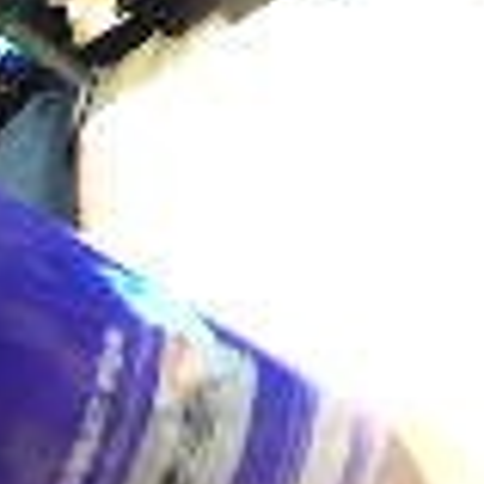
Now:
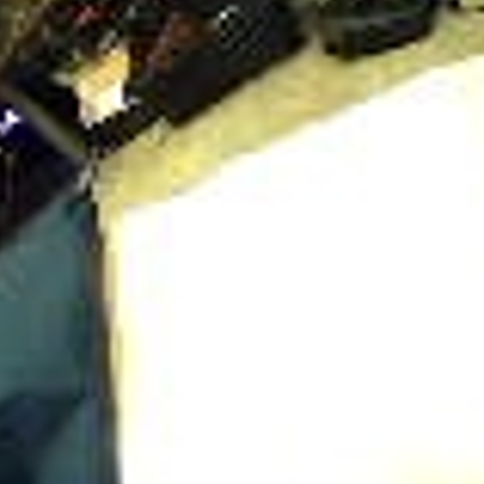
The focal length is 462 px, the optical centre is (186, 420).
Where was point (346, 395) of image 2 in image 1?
[299, 248]
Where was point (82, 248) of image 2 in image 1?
[55, 144]
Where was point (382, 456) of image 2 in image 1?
[334, 303]
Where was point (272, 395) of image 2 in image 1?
[231, 258]
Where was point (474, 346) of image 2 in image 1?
[425, 184]
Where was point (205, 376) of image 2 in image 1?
[170, 250]
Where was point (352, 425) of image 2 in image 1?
[305, 277]
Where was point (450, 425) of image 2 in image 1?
[401, 265]
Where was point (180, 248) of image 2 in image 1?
[150, 134]
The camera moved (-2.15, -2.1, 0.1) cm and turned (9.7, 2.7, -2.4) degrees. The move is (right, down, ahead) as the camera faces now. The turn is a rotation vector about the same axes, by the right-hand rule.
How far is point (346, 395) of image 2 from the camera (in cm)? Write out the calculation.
Same point in image 1: (299, 248)
Lens distortion: too large to triangulate
Estimated depth: about 14.8 cm
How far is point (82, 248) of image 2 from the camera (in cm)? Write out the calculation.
Same point in image 1: (55, 144)
Lens distortion: too large to triangulate
Estimated depth: about 27.3 cm
